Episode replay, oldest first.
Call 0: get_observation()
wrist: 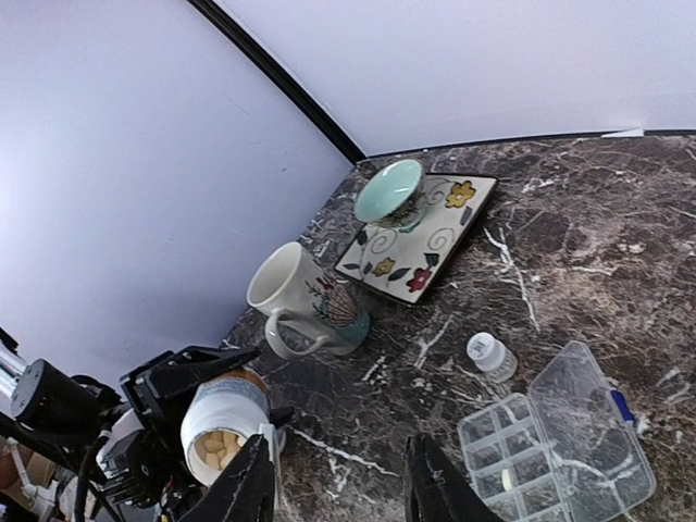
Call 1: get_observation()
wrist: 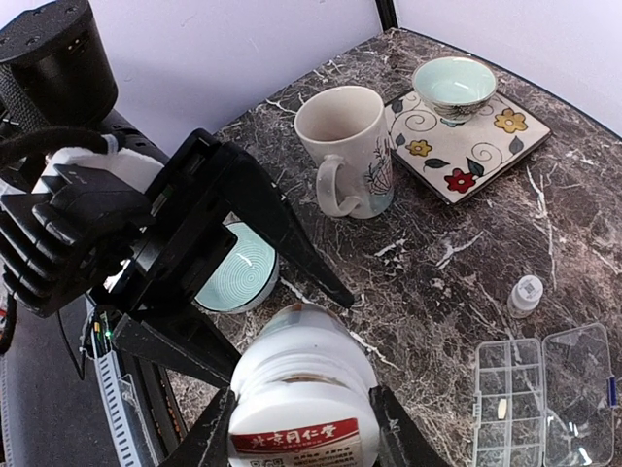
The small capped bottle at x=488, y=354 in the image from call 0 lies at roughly 10.9 inches from the camera.
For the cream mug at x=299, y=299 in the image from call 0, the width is 6.0 inches.
